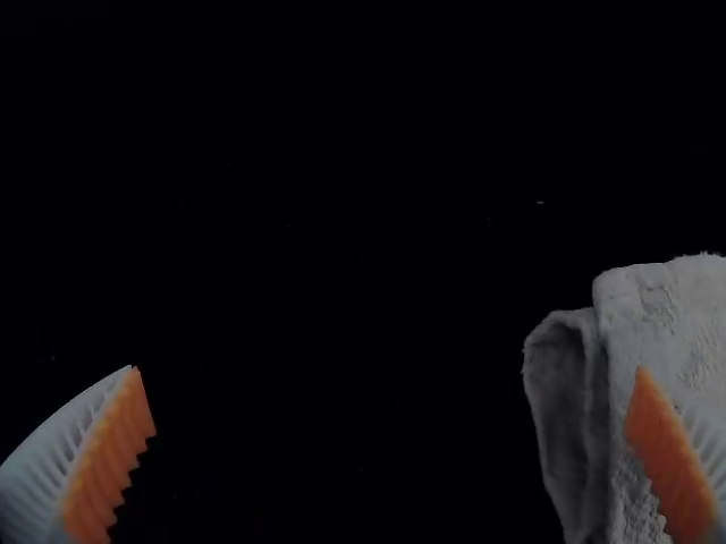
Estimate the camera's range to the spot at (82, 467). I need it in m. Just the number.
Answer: 0.088
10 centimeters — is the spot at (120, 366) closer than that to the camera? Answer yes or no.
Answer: No
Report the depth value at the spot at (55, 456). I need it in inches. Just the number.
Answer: 3.5
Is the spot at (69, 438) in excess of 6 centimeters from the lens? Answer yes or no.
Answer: Yes
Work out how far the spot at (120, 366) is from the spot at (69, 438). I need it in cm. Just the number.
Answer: 8.5
